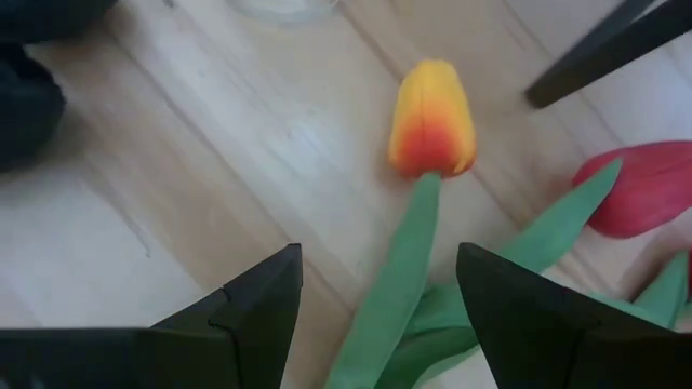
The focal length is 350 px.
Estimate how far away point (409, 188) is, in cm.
14.3
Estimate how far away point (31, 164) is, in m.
0.120
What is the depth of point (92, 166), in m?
0.123
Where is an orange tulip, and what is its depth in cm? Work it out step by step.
Location: (434, 134)
Opposite edges: (432, 61), (432, 171)
Size in the image = 171 - 61 = 110 px
Actual size ≈ 3.9 cm
Distance = focal length * actual size / size in the image = 350 * 3.9 / 110 = 12.4 cm
